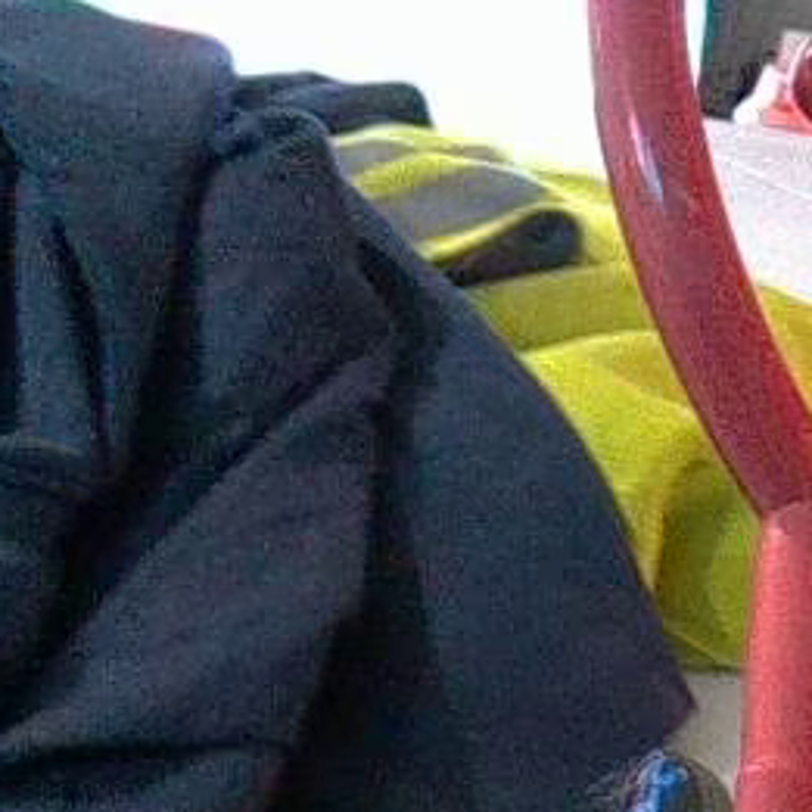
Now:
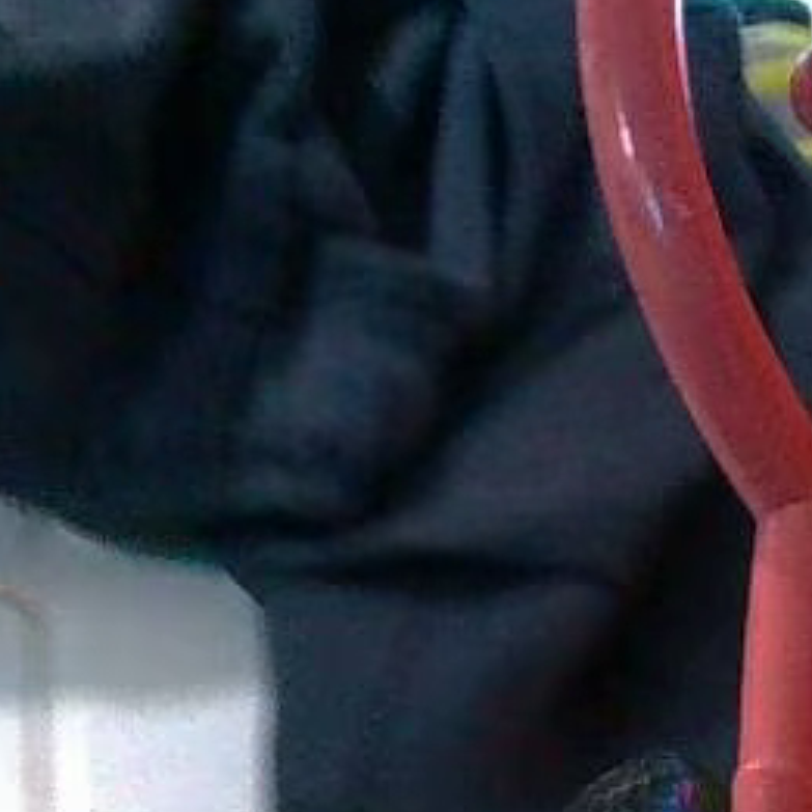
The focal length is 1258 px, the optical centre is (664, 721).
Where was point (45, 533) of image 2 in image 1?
out of view
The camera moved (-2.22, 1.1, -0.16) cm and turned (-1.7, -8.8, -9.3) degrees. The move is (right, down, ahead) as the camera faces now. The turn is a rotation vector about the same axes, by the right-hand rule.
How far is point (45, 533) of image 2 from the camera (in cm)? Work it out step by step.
Same point in image 1: out of view, so can't triangulate
Estimated depth: about 20.0 cm
